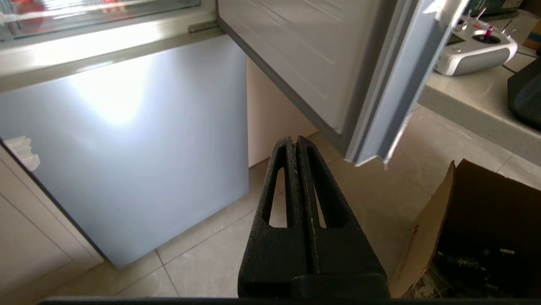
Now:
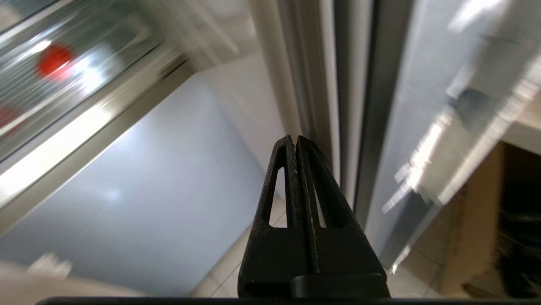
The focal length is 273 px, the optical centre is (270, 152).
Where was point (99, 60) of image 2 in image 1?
out of view
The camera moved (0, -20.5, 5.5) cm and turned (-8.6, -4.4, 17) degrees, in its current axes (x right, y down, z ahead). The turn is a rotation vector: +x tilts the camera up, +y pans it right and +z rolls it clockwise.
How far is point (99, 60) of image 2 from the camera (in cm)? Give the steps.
Match in image 1: out of view, so can't triangulate
Estimated depth ≈ 57.8 cm
